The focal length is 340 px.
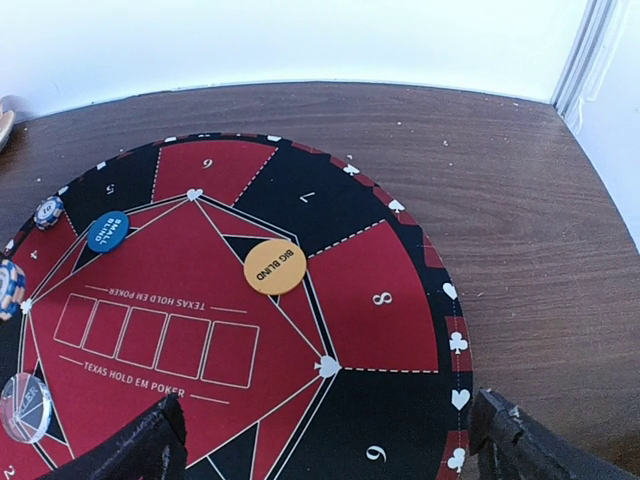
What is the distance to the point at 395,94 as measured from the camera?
41.4cm

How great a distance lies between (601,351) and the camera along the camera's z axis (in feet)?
0.687

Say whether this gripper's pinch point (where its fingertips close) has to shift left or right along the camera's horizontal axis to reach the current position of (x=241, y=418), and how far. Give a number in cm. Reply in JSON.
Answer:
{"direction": "left", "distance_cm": 5.6}

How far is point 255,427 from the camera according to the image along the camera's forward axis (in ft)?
0.629

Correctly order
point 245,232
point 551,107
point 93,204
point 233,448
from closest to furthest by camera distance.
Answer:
point 233,448, point 245,232, point 93,204, point 551,107

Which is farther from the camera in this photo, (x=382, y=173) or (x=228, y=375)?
(x=382, y=173)

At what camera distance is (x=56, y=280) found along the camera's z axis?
252 mm

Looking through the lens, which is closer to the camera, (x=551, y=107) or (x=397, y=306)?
(x=397, y=306)

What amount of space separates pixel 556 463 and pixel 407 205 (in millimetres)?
264

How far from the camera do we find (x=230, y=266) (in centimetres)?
26.3

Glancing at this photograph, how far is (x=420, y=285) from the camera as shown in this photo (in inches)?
9.87

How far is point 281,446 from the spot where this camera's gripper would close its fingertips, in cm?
12.4

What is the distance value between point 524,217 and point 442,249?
4.06 inches

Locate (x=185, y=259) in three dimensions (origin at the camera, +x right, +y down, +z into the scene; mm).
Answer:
(-116, 18, 266)

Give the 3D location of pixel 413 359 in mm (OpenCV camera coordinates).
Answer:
(61, 84, 218)

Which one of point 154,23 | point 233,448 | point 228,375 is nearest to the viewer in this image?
point 233,448

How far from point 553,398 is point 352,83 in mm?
427

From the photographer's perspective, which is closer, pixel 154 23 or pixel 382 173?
pixel 382 173

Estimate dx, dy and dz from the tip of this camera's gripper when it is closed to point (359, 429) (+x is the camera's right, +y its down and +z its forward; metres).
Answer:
(0.020, 0.067, 0.099)

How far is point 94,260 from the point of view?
0.870ft

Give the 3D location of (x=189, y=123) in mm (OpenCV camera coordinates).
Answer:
(-168, -142, 384)

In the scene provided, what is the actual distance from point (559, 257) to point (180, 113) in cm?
46.7

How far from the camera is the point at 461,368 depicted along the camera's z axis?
8.33 inches

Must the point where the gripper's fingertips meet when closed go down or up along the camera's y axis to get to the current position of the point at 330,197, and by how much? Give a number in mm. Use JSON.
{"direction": "up", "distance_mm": 90}

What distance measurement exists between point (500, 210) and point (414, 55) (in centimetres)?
26.3

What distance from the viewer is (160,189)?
31.5 cm

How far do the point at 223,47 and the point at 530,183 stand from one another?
433 millimetres
